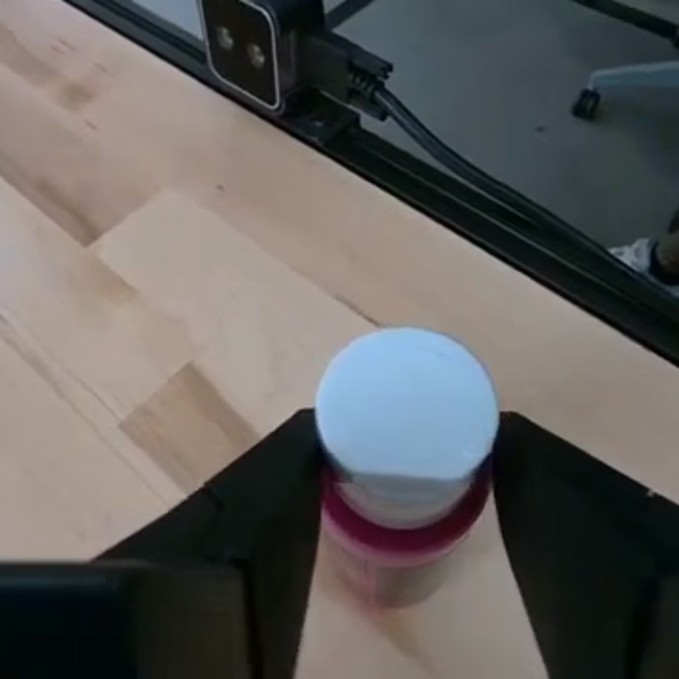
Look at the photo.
### Please check if the white cap's width goes beyond 0.015 m.
yes

### how far away is the white cap from the camera in this shot
Use a full sentence.
The camera is separated from the white cap by 0.092 m.

